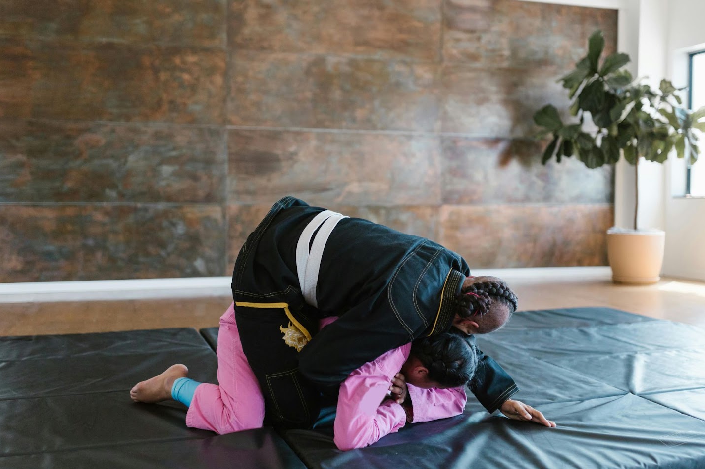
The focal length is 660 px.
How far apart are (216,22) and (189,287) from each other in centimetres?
226

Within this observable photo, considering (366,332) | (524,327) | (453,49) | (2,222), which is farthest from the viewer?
(453,49)

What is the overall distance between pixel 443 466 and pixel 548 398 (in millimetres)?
783

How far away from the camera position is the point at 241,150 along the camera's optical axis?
18.6 feet

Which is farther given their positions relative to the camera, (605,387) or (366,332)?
(605,387)

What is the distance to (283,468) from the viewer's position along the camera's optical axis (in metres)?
1.77

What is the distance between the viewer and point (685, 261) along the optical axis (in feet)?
21.1

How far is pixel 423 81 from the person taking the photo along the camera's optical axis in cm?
611

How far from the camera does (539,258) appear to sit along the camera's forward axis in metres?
6.50

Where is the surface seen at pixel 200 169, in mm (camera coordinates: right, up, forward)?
(-1286, 547, 5573)

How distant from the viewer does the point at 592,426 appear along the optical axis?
2117mm

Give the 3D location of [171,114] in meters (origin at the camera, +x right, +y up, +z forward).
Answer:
(-1.50, 1.00, 5.49)

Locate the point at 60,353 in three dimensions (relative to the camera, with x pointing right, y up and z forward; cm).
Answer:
(-137, -56, 308)

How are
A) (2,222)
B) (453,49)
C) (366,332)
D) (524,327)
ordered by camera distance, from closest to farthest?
1. (366,332)
2. (524,327)
3. (2,222)
4. (453,49)

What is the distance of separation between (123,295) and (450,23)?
3.80 metres

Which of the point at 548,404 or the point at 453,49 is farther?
the point at 453,49

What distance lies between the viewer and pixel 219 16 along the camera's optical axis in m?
5.57

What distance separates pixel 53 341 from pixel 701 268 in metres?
5.64

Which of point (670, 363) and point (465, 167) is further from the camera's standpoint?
point (465, 167)

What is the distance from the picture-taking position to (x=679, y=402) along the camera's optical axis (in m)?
2.40

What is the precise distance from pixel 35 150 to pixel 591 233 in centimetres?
518

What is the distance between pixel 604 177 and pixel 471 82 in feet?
5.70

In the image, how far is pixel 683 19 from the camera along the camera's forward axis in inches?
251
